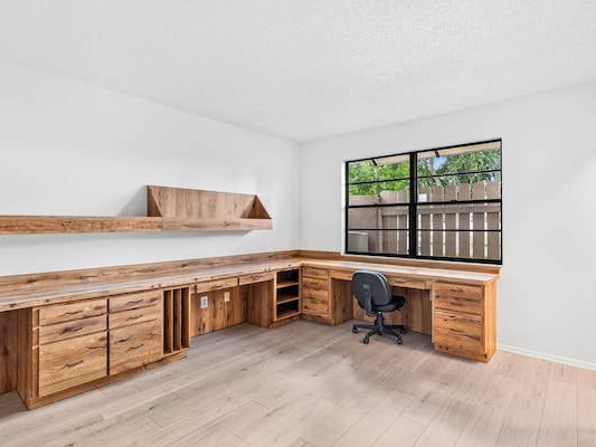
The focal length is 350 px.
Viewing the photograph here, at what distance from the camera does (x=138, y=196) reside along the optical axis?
3.63 meters

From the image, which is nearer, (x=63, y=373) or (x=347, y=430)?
(x=347, y=430)

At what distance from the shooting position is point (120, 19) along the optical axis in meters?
2.27

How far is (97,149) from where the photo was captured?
3.34 metres

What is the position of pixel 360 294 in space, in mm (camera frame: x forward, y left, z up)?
(3857, -706, -798)

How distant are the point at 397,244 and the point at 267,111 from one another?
7.96 ft

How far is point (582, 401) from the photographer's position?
8.30 feet

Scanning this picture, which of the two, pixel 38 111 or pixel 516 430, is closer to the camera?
pixel 516 430

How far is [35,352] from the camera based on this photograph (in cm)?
252

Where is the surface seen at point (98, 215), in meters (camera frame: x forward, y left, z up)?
(3.32, 1.89, 0.08)

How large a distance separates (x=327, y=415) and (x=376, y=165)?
3699 millimetres

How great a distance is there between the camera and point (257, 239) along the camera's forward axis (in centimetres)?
487

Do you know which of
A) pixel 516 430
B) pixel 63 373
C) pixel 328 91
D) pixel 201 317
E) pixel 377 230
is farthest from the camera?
pixel 377 230

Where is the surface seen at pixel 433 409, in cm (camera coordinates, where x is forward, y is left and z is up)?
(245, -97, -134)

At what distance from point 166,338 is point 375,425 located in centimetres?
209

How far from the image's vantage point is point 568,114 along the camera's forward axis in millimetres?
3244

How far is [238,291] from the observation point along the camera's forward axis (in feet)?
15.0

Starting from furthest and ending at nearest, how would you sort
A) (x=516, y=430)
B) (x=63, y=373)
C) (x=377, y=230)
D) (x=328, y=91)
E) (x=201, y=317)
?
(x=377, y=230) > (x=201, y=317) > (x=328, y=91) > (x=63, y=373) > (x=516, y=430)

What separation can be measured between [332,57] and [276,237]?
115 inches

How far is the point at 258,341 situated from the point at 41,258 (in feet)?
7.27

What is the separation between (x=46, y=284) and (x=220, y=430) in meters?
1.95

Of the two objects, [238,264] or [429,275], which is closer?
[429,275]

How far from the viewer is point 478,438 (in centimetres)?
211
